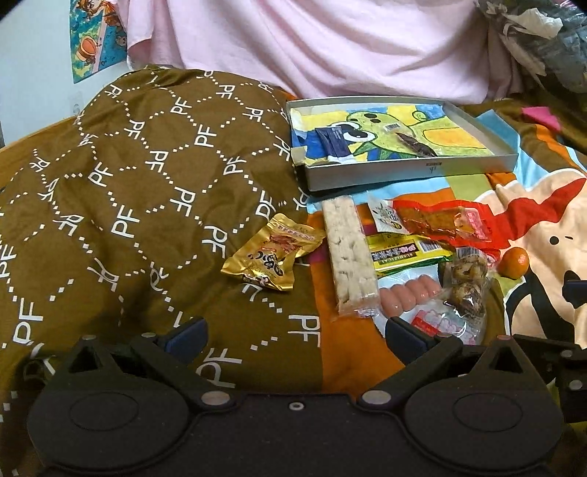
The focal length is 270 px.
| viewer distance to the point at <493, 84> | 468 millimeters |
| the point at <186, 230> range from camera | 277 millimeters |
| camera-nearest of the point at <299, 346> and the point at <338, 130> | The point at <299, 346> |
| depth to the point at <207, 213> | 289 millimeters |
